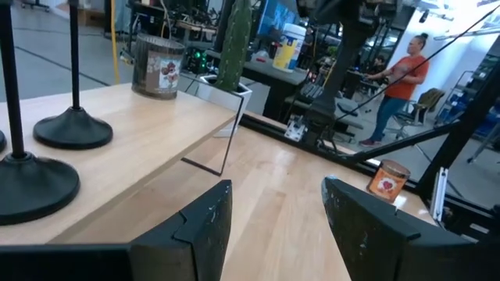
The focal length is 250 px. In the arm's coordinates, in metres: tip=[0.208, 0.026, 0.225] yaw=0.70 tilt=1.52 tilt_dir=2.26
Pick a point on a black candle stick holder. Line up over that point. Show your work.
Black candle stick holder: at (39, 179)
Where the gripper would land: below the picture
Gap right in the picture: about -0.145 m
Gap up in the picture: about 0.059 m
Picture right, in the arm's axes = (cos(yaw), sin(yaw)) = (cos(0.70), sin(0.70)) = (0.765, 0.644)
Picture up, in the arm's axes = (-sin(yaw), cos(yaw)) = (-0.644, 0.765)
Move = gap right * picture right + gap up * picture up = -0.145 * (0.765, 0.644) + 0.059 * (-0.644, 0.765) = (-0.149, -0.048) m
New position = tip + move = (0.208, 0.026) + (-0.149, -0.048) = (0.059, -0.022) m
Length of the move = sqrt((-0.149)^2 + (-0.048)^2) = 0.157 m
Lined up before the move (within 0.02 m)? 0.157 >= 0.02, so no
